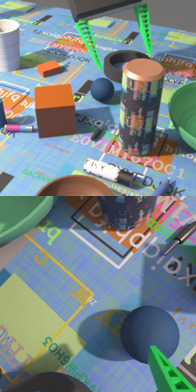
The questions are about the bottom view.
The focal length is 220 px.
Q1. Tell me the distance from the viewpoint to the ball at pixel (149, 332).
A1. 144 millimeters

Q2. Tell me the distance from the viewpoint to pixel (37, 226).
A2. 225 millimeters

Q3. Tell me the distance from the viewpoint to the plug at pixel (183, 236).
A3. 191 millimeters

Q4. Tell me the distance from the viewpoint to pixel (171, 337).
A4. 146 millimeters

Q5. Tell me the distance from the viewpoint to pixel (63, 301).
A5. 202 millimeters

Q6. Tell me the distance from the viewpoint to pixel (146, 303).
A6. 191 millimeters

